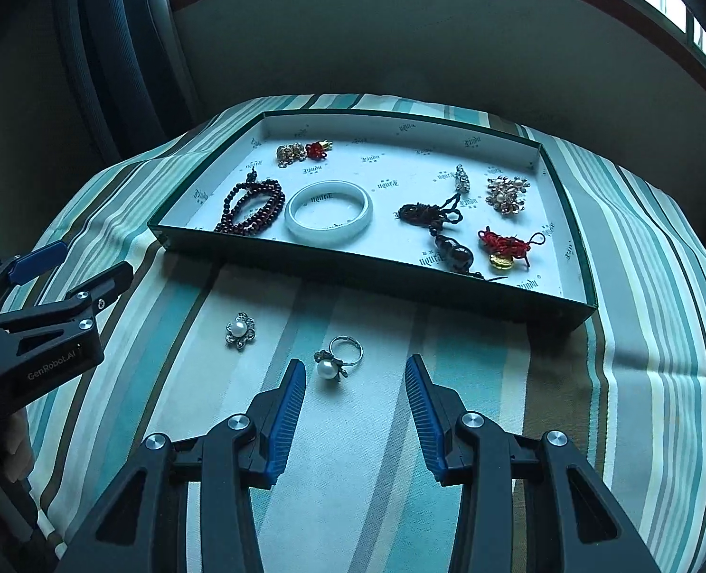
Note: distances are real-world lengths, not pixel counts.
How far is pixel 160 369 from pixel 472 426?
188 millimetres

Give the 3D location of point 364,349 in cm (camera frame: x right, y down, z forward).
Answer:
(0.6, 3.6, 16.3)

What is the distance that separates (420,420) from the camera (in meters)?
0.088

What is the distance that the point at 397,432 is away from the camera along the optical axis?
0.135 meters

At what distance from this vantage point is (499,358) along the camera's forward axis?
0.152 metres

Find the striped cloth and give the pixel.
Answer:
[613,355]

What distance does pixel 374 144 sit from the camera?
0.961ft

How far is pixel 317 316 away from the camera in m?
0.177

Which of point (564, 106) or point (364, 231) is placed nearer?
point (364, 231)

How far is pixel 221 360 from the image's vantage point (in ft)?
0.536

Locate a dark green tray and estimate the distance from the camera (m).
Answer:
[380, 272], 0.162 m

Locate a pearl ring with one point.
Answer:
[335, 360]

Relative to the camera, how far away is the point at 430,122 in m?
0.268

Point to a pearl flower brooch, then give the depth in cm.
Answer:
[239,328], 16.7 cm

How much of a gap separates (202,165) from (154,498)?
281 millimetres

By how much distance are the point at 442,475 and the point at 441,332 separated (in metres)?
0.111

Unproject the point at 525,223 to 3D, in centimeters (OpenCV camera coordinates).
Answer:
(14.8, -5.5, 21.4)

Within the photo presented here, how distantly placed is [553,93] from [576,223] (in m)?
0.608

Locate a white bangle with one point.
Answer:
[329,211]

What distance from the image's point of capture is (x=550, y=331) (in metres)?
0.156

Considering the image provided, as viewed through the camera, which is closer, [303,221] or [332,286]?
[332,286]

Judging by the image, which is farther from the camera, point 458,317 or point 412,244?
point 412,244
